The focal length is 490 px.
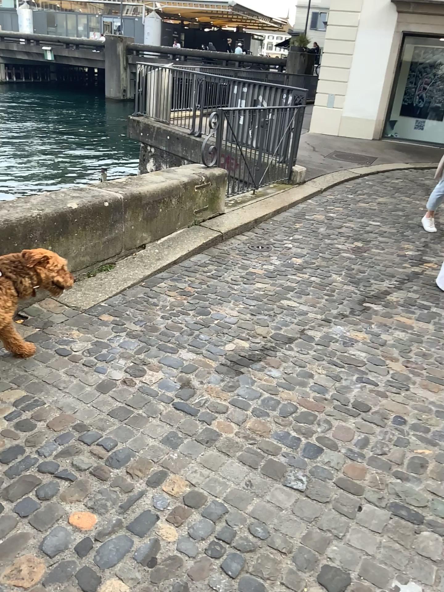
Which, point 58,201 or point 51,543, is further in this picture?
point 58,201

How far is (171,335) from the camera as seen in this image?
3053 mm

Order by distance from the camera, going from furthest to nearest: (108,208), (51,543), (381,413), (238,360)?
1. (108,208)
2. (238,360)
3. (381,413)
4. (51,543)

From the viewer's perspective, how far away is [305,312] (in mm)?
3412

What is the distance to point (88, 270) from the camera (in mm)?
3713

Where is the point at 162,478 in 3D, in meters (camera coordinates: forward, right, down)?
(1.97, -0.24, 0.76)

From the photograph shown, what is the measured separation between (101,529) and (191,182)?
3.62 metres

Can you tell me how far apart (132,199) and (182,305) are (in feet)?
3.67

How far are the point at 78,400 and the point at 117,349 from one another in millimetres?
507

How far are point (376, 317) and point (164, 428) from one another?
183cm

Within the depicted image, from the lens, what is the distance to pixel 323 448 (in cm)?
217

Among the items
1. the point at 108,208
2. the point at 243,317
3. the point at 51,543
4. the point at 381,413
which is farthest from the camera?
the point at 108,208

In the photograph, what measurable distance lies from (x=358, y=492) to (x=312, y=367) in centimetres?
90

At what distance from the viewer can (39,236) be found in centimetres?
325

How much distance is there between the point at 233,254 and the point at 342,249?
1.08 m

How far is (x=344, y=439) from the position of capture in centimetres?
223

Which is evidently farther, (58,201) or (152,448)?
(58,201)

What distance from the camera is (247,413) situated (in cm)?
238

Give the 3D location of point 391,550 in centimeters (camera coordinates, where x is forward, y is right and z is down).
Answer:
(174, 60, 92)

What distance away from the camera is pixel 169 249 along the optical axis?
4.30m

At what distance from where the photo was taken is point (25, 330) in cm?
298

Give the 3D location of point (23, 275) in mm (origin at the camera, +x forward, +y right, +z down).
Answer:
(2488, -1001, -72)

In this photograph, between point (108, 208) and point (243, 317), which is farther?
point (108, 208)
